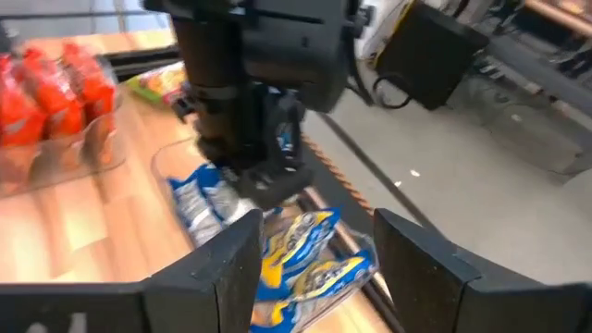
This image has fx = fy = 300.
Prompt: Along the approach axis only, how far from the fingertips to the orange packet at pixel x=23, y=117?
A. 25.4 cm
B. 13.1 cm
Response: A

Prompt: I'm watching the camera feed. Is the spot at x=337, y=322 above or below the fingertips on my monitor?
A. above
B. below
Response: B

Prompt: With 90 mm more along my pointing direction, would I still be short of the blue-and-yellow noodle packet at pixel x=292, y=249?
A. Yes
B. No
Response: A

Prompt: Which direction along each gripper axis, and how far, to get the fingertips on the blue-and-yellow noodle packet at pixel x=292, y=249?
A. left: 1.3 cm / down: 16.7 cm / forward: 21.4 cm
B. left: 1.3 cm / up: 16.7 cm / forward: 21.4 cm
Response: A

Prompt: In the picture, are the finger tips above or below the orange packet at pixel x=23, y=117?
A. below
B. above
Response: A

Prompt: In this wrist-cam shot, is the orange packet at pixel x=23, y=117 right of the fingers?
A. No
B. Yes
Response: A

